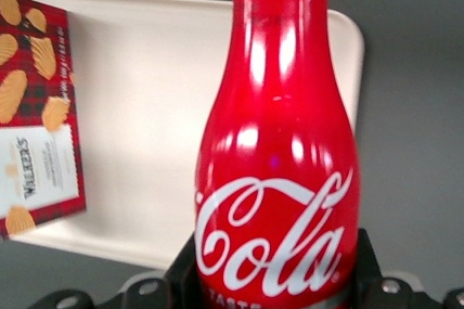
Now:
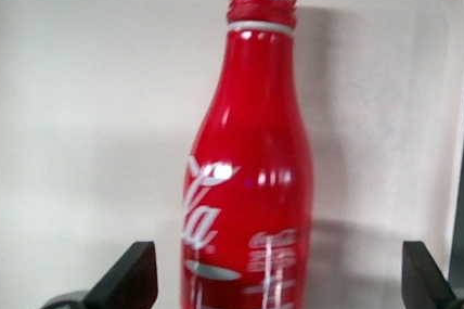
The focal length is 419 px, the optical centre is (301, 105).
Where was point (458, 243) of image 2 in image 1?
hidden
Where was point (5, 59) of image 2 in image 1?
[118, 59]
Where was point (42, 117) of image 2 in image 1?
[140, 91]
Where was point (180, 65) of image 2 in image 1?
[217, 63]
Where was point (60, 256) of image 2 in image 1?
[151, 164]
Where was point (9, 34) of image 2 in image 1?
[119, 45]
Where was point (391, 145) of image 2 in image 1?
hidden
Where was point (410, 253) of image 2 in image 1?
on the gripper
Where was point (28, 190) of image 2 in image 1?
[132, 130]
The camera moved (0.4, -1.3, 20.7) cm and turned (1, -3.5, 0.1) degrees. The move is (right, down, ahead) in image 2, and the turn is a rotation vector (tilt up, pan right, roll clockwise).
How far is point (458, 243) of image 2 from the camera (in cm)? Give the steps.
Match in image 1: hidden, so can't triangulate
Depth by eye: about 18.5 cm
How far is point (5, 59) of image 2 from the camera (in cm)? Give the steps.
Match in image 1: (118, 59)
Lens distortion: small
Corrected for the turn = (118, 59) rotated by (-1, 3.5, -0.1) degrees = (148, 68)
Shift in x = 148 - 5 = 143 px
Pixels from centre = 148 - 301 = -153 px
Depth = (focal length * move right - pixels from centre * move ahead) / shift = (419 * 0.4 - (-153) * 20.7) / 143 = (167.6 - (-3167.1)) / 143 = 3334.7 / 143 = 23.3 cm
